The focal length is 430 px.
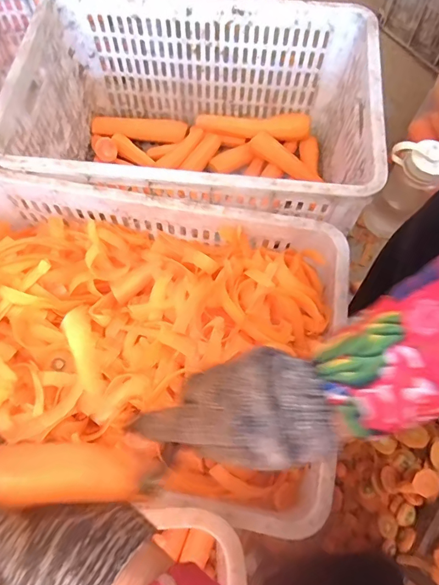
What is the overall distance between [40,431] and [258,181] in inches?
15.03

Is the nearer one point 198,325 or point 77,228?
point 198,325

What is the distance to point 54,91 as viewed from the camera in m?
0.696

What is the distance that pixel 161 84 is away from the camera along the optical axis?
803mm

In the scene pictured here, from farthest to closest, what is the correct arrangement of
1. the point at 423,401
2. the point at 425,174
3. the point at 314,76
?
the point at 314,76 > the point at 425,174 > the point at 423,401

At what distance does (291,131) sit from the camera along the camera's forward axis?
32.92 inches

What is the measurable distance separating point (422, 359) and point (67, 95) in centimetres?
72.8

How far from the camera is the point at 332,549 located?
2.069 feet

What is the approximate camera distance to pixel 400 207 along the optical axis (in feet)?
2.443

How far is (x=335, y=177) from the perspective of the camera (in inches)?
28.72

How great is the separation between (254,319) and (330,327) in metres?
0.096

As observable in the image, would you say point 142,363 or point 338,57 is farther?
point 338,57

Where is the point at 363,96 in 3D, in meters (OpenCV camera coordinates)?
(0.206, -0.281, 0.610)

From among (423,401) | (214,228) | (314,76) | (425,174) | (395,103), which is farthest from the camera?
(395,103)

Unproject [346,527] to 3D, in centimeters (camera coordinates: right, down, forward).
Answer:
(18.7, 34.5, 64.3)

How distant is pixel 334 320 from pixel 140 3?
57.3cm

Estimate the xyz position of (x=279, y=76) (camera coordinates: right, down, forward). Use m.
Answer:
(0.107, -0.388, 0.758)

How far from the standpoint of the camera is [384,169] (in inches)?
20.56

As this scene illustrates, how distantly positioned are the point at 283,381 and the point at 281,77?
0.648 meters

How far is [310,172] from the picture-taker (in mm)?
806

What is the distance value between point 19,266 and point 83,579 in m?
0.399

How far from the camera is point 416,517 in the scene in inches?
25.24

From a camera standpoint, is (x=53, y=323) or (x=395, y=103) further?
(x=395, y=103)
